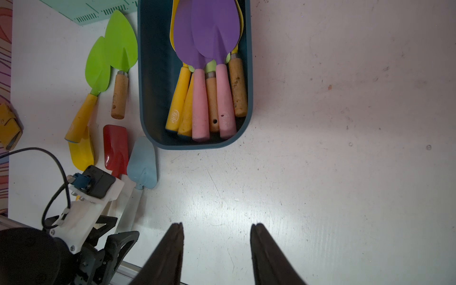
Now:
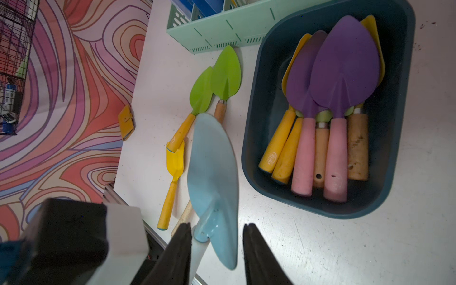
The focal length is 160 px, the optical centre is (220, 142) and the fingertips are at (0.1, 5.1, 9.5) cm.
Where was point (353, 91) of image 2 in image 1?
[226, 39]
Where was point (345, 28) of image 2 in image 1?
out of view
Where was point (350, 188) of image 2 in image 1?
[238, 123]
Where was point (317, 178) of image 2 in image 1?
[214, 123]
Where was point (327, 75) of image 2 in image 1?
[203, 26]
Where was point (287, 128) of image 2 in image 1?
[185, 85]
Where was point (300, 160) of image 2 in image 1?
[194, 109]
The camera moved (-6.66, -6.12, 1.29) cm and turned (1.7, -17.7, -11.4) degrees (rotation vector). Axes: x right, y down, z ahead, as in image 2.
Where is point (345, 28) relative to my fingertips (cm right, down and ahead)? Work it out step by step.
Same point in image 1: out of view, so can't triangulate
Depth by eye ~ 19.6 cm
Right of the camera ~ 15.4 cm
Down from the camera ~ -13.0 cm
Offset = (right, down, depth) - fingertips = (15.4, -13.0, 19.6) - (0.1, 5.1, 9.5) = (15.3, -18.1, 10.1) cm
Is that point where the fingertips would close? no
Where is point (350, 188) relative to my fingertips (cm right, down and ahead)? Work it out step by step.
Same point in image 1: (238, 123)
Lens distortion: small
Without the rotation = (238, 123) rotated by (-1.7, 17.7, 11.4) degrees = (295, 136)
Parallax in x = 295 - 350 = -55 px
Pixels from centre = 295 - 220 = 75 px
Depth = (focal length * move right - pixels from centre * move ahead) / parallax = (160 * (-6.66) - 75 * 1.29) / (-55) = (-1065.6 - 96.75) / (-55) = -1162.35 / (-55) = 21.1 cm
Right of the camera ~ 17.3 cm
Down from the camera ~ 5.7 cm
Offset = (right, down, depth) - fingertips = (17.3, 5.7, 21.1) - (0.1, 5.1, 9.5) = (17.2, 0.6, 11.6) cm
Is that point where the fingertips would close? no
